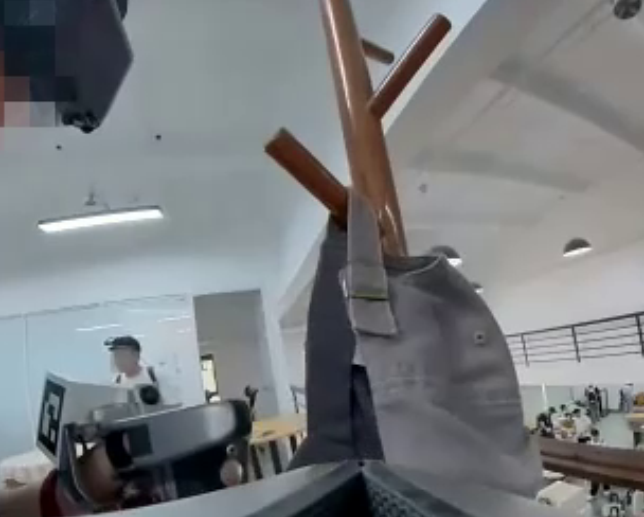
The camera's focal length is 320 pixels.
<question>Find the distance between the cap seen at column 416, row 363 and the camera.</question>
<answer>15 cm from the camera.</answer>
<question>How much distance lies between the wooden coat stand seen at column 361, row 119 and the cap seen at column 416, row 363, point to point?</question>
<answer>About 18 cm apart.</answer>
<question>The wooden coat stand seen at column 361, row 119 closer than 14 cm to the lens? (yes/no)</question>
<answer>no</answer>
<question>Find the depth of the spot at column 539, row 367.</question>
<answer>About 611 cm.</answer>
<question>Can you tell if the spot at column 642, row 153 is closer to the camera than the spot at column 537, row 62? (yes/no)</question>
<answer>no</answer>
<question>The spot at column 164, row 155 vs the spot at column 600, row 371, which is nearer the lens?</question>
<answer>The spot at column 164, row 155, it seems.</answer>
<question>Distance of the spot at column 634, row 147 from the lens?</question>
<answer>Looks like 359 cm.</answer>
